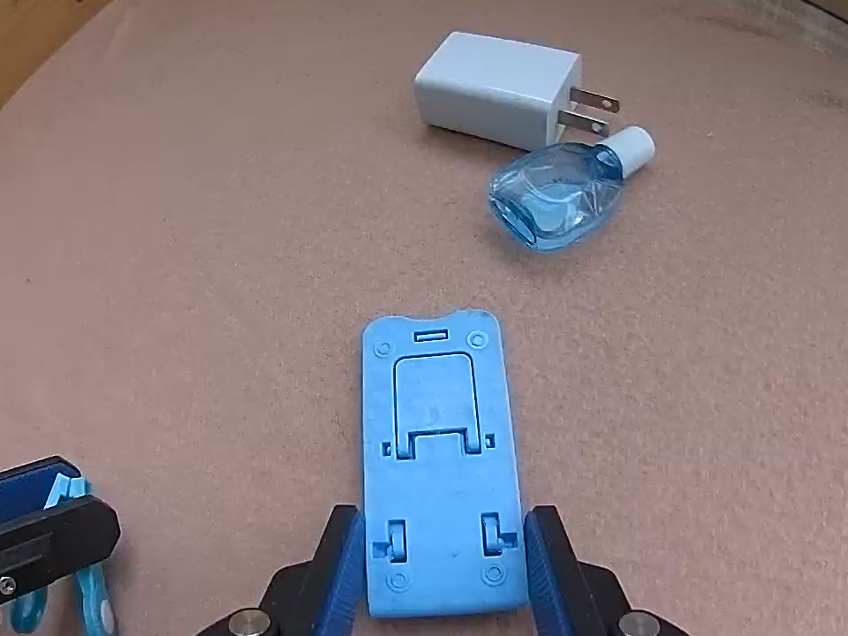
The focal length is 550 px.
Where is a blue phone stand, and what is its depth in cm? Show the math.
Location: (441, 466)
Opposite edges: (361, 469), (515, 459)
Apparent size = √((515 − 361)² + (469 − 459)²) = 154 px
Real size ≈ 3.7 cm
Depth = focal length × real size ÷ apparent size = 550 × 3.7 ÷ 154 = 13.2 cm
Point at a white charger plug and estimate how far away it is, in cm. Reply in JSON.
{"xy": [498, 100], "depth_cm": 15.0}
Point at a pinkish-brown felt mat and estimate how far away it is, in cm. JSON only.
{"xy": [176, 299], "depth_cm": 16.8}
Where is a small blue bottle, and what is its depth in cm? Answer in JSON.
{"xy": [560, 197], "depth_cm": 14.6}
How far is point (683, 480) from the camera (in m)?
0.126
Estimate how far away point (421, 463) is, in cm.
12.9
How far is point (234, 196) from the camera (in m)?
0.180
